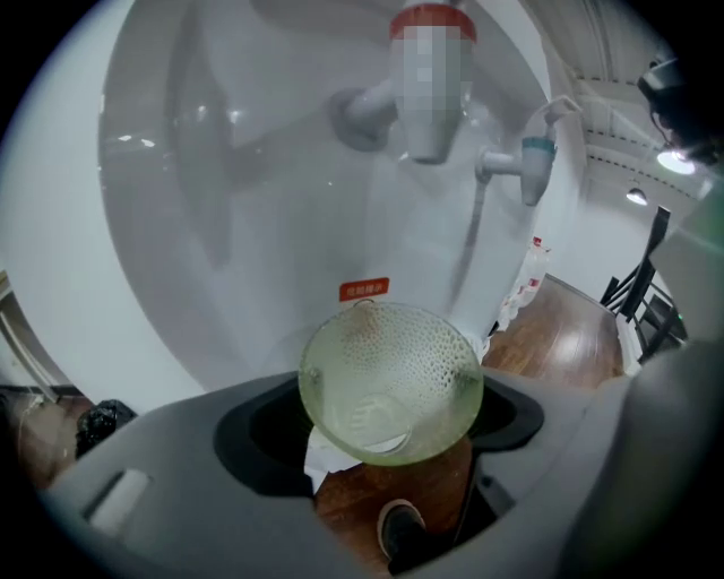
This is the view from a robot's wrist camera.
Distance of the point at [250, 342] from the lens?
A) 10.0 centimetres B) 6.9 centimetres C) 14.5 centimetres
A
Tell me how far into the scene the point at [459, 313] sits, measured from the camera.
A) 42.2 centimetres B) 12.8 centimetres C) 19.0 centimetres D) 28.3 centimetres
C
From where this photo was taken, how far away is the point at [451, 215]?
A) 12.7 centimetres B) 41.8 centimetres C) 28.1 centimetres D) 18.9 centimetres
A
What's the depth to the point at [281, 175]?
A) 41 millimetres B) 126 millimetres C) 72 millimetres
C
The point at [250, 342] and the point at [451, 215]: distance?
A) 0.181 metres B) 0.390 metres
A
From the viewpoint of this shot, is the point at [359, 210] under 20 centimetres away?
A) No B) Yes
B
